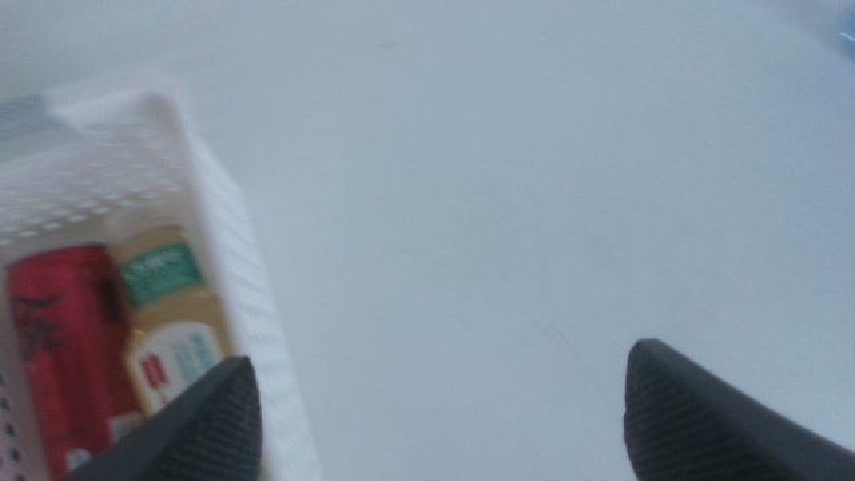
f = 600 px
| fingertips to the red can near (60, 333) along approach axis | 17.6 centimetres |
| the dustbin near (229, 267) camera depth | 29.4 centimetres |
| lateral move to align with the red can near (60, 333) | left by 19.3 centimetres |
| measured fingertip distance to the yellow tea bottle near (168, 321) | 23.5 centimetres |
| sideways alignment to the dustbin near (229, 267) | left by 10.0 centimetres |
